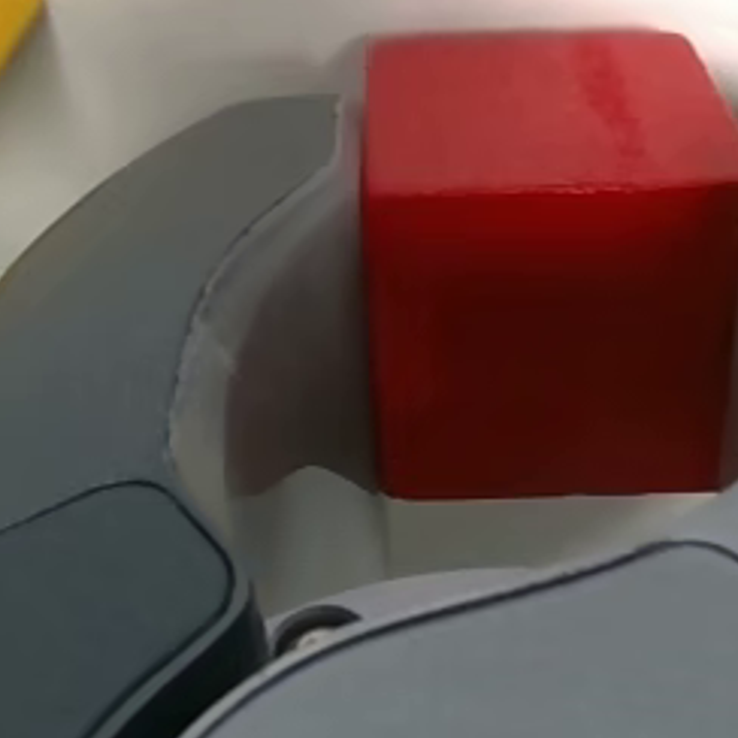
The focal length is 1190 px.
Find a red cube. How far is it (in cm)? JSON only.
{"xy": [555, 176], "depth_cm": 11.3}
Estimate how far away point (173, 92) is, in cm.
15.9
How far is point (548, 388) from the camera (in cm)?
12.0
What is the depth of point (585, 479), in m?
0.125
